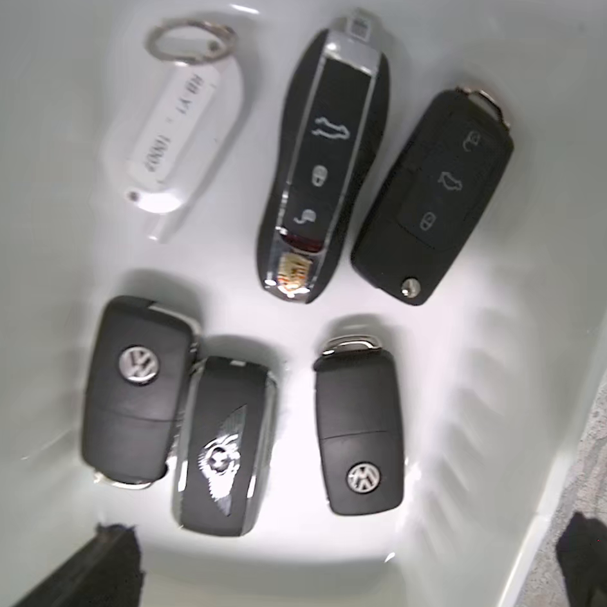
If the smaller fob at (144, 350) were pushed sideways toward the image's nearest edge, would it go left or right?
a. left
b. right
a.
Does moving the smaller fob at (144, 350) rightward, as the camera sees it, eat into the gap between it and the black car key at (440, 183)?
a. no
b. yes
b.
